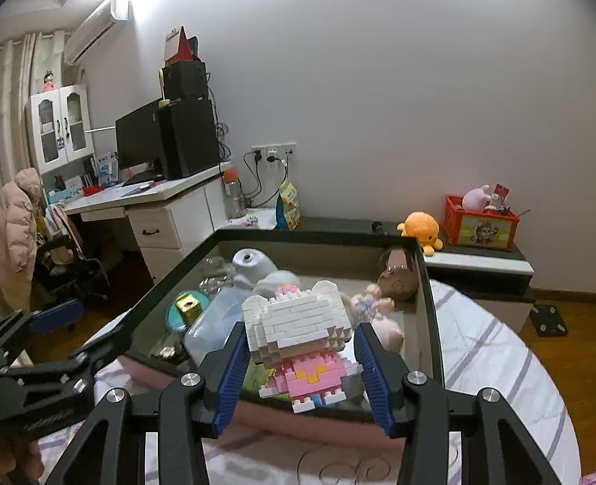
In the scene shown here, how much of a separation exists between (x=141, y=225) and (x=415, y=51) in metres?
1.458

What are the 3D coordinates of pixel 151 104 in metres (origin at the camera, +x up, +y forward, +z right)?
(0.793, 1.179, -0.820)

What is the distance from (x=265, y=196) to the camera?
1.404 m

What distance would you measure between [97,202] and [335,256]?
141.4cm

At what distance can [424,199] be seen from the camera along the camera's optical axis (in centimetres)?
115.8

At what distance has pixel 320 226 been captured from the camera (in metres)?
1.272

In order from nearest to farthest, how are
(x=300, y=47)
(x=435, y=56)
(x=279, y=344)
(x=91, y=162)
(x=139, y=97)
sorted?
(x=279, y=344), (x=435, y=56), (x=300, y=47), (x=139, y=97), (x=91, y=162)

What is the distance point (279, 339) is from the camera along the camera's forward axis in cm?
9.3

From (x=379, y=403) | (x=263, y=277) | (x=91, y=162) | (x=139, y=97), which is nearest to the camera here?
(x=379, y=403)

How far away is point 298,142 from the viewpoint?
123.3cm

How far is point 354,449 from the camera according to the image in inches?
5.56

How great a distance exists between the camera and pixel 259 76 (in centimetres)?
112.7

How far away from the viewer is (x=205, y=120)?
1164 mm

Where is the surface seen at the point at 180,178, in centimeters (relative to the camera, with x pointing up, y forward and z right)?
(30.8, 113.3, -55.2)

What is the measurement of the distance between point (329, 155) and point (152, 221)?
2.819 feet

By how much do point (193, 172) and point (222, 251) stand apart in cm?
93.2

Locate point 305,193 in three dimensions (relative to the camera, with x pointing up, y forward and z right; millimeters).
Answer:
(251, 1342, 36)

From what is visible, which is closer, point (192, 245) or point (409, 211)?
point (192, 245)

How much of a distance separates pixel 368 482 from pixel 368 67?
1305 millimetres

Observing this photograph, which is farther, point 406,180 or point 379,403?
point 406,180

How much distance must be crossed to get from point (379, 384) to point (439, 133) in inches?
48.76

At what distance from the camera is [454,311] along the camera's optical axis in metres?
0.252

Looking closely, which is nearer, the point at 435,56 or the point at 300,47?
the point at 435,56
